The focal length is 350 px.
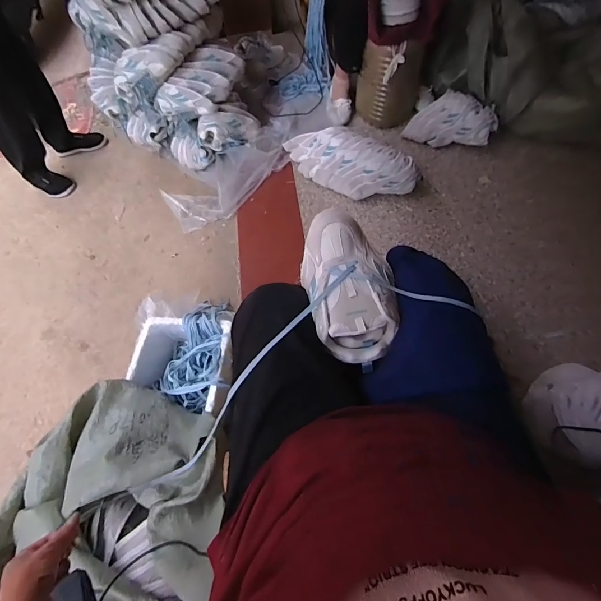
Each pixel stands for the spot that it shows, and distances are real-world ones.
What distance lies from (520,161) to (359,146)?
57.8cm

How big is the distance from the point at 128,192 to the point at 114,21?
0.548m

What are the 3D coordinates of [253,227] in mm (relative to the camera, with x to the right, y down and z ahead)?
(-155, -242, 1113)

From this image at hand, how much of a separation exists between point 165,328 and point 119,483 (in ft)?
1.133

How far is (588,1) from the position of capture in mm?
1248

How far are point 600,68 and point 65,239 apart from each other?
6.160ft

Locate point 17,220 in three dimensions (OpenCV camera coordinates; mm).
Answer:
(-1138, -328, 1366)

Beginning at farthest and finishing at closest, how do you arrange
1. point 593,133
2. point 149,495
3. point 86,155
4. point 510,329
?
point 86,155, point 593,133, point 510,329, point 149,495

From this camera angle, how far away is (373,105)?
1222 mm

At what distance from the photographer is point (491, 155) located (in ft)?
3.831

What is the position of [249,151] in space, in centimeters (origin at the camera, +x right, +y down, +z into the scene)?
(-18.3, -53.9, 121.3)

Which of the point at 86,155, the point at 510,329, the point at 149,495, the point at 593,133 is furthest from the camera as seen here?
the point at 86,155

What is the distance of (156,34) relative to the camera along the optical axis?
3.299 ft

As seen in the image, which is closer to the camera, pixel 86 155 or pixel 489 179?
pixel 489 179

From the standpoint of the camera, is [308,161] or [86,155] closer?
[308,161]

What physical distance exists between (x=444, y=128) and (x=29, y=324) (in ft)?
5.045

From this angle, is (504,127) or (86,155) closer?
(504,127)

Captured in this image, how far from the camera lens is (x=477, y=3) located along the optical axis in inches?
42.21

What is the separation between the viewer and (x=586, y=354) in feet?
2.795

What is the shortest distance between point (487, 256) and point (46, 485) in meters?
1.224

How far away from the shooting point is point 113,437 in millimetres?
723

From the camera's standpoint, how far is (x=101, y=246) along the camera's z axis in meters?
1.241

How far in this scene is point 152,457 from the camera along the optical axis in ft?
2.256
